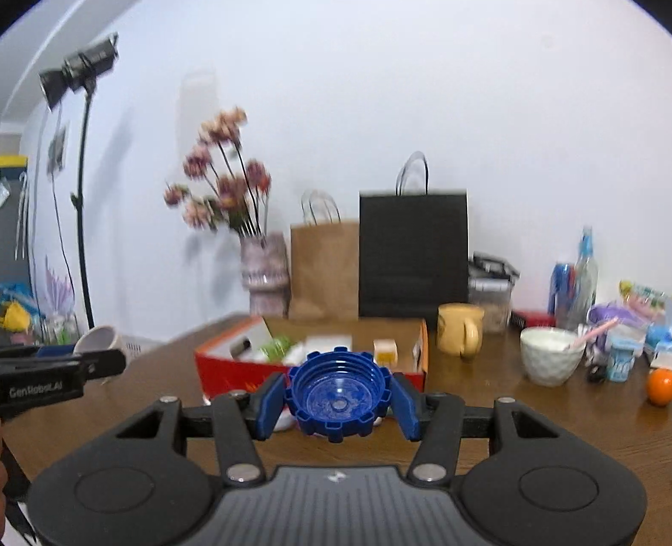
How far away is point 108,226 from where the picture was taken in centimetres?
122.5

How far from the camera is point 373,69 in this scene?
0.778 metres

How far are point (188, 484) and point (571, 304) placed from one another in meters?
0.820

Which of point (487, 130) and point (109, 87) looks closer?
point (487, 130)

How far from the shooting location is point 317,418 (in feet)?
0.397

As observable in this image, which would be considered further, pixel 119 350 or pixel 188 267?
pixel 188 267

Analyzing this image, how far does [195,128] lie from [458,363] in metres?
1.114

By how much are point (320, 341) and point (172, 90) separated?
3.882 feet

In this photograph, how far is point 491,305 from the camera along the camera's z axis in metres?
0.670

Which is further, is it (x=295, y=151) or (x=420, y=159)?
(x=295, y=151)

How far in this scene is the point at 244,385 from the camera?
0.412 m

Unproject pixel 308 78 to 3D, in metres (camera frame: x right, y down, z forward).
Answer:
(-0.084, -0.601, 0.841)

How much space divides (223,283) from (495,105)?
1000 millimetres

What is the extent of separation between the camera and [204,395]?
0.436 metres

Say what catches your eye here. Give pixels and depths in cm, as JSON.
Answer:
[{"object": "yellow mug", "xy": [460, 331], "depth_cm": 55.8}, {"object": "white bowl", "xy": [550, 356], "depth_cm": 38.3}, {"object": "blue notched plastic cap", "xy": [337, 395], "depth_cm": 13.3}]

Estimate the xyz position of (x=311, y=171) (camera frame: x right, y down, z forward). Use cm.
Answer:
(-7.1, -29.2, 88.0)

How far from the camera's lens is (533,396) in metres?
0.380

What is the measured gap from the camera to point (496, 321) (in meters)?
0.671
